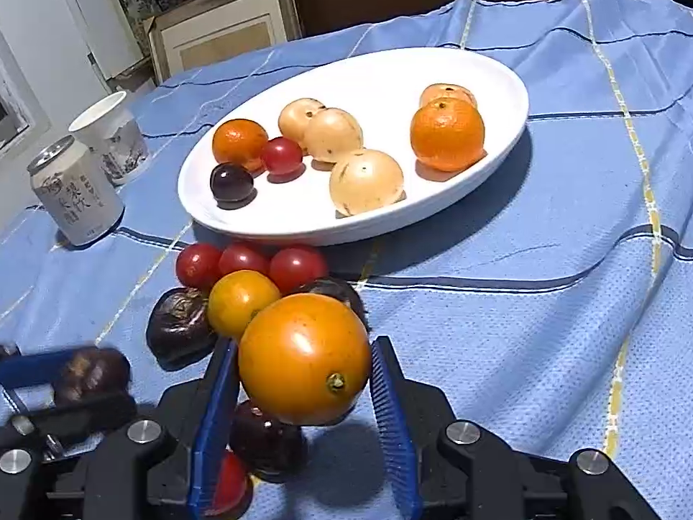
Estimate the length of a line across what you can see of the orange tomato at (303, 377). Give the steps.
Physical span: about 3.7 cm
Opposite edges: (302, 426), (307, 292)
Apparent span = sqrt((307 - 302)^2 + (426 - 292)^2) = 134 px
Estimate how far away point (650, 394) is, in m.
0.123
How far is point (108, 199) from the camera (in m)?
0.373
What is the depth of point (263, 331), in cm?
11.7
